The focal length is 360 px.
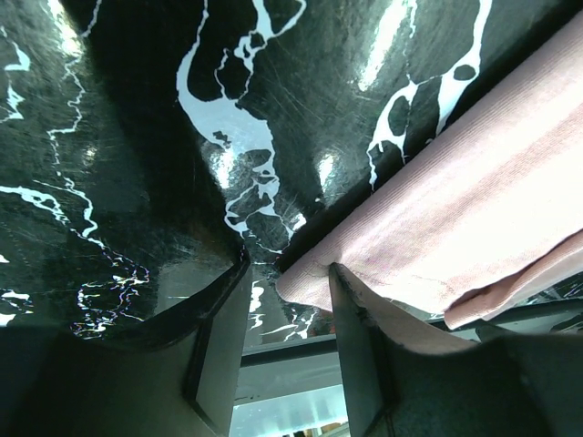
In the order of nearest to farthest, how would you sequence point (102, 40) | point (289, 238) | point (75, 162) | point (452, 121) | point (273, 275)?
point (102, 40) → point (75, 162) → point (452, 121) → point (289, 238) → point (273, 275)

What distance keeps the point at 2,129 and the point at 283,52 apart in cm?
6.4

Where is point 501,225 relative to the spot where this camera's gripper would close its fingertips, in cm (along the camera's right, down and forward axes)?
(9.3, -1.8, 0.5)

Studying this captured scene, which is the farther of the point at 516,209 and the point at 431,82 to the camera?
the point at 516,209

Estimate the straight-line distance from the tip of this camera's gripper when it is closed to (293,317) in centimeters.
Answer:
7.2

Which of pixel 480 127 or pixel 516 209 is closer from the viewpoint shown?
pixel 480 127

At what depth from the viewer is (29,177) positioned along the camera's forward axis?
0.291 ft

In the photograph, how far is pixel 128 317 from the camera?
0.162 meters

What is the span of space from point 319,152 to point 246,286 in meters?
0.058

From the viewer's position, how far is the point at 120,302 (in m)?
0.150

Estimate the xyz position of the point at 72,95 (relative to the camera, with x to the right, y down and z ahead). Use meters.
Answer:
(-0.047, -0.027, 0.075)

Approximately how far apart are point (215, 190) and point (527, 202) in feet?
0.409

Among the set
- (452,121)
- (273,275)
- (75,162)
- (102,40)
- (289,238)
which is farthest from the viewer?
(273,275)

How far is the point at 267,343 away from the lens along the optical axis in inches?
9.43

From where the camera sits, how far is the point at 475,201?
135 mm

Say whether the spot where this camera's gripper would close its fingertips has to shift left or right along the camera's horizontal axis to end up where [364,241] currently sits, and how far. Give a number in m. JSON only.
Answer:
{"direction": "right", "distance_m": 0.030}

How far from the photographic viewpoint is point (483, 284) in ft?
0.646

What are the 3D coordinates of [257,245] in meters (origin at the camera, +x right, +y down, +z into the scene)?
(-0.014, 0.009, 0.139)

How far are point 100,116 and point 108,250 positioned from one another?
0.055 metres

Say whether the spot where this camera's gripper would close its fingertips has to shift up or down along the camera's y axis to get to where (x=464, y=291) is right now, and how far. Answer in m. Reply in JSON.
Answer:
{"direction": "down", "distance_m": 0.021}

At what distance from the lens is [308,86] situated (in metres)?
0.087

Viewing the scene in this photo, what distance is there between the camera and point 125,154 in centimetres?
9.0

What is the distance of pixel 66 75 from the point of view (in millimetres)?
71

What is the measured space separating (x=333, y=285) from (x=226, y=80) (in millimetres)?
80

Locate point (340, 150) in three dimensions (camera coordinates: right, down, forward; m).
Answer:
(0.014, -0.022, 0.108)

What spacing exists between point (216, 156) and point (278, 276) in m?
0.081
